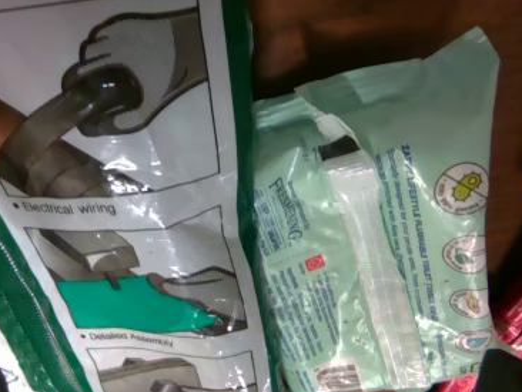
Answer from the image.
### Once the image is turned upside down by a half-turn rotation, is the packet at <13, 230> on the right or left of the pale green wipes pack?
right

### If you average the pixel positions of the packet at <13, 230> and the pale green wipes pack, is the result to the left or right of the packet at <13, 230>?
right

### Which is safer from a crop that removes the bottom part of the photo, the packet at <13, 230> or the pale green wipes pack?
the pale green wipes pack

